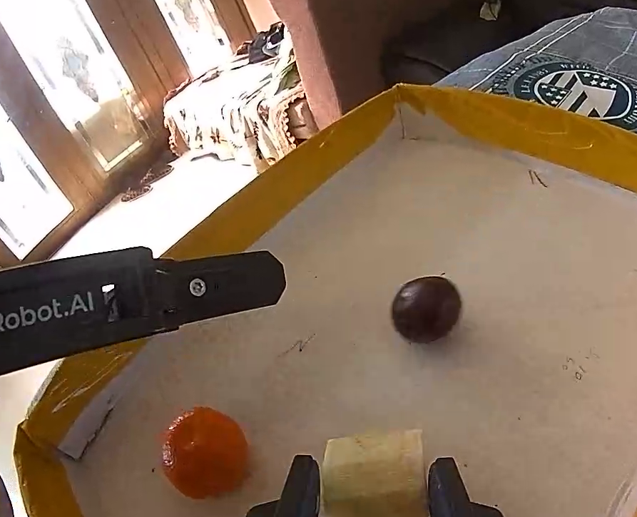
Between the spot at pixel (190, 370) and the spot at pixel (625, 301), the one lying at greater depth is the spot at pixel (190, 370).
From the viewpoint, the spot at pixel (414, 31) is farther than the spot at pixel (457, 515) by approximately 122.2 cm.
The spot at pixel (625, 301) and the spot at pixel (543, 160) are 11.2 cm apart.
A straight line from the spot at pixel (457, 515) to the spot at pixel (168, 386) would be 16.9 cm long.
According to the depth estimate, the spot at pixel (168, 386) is 20.7 cm from the camera.
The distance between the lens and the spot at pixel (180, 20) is 269.5 cm.
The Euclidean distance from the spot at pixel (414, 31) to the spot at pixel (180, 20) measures 213.4 cm.
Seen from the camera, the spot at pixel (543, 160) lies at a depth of 23.7 cm.
